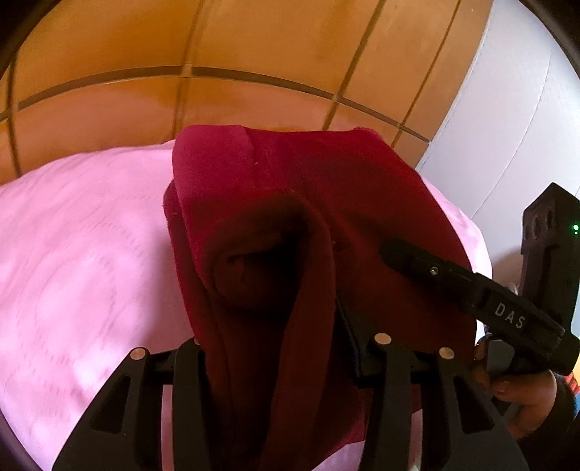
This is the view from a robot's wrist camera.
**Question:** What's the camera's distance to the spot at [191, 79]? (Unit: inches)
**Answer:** Approximately 11.2 in.

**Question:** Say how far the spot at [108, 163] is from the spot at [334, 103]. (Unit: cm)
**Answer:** Approximately 51.9 cm.

